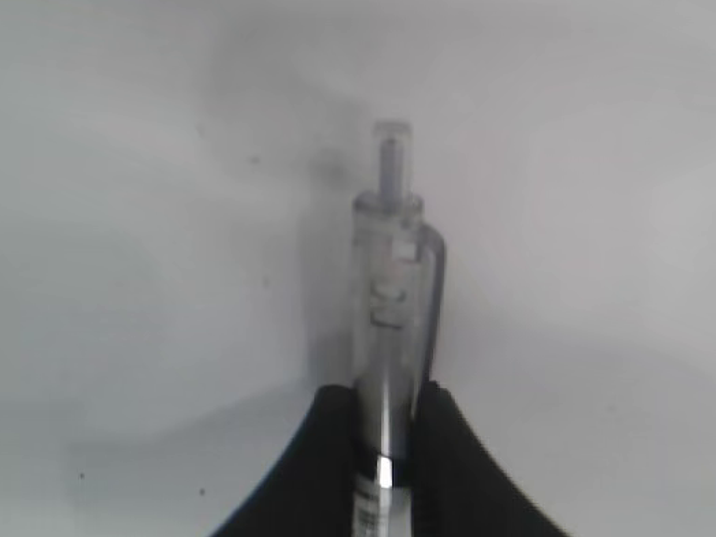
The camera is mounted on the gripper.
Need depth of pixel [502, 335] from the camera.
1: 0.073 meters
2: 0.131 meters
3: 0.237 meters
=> 2: 0.131 meters
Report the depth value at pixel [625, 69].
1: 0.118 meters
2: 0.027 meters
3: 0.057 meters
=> 1: 0.118 meters
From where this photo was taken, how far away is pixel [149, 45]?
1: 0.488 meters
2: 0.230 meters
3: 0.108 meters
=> 3: 0.108 meters
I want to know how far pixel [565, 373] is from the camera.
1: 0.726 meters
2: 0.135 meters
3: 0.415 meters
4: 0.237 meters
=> 2: 0.135 meters
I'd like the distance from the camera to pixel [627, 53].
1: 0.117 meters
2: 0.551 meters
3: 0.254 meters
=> 1: 0.117 meters
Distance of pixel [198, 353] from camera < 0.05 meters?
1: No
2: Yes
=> 1: No
